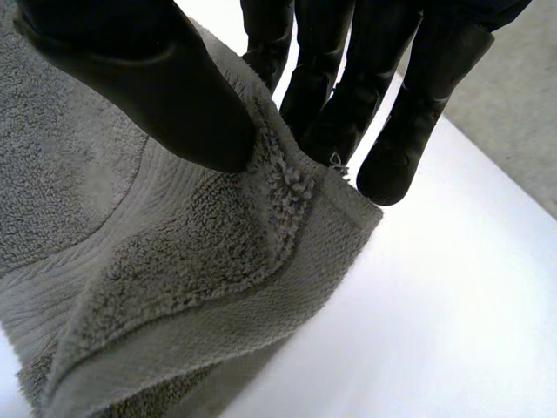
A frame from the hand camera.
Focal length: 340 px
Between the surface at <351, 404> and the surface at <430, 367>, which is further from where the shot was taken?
surface at <430, 367>
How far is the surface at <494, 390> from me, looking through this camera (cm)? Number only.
25.3
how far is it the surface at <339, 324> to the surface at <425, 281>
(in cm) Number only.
10.8
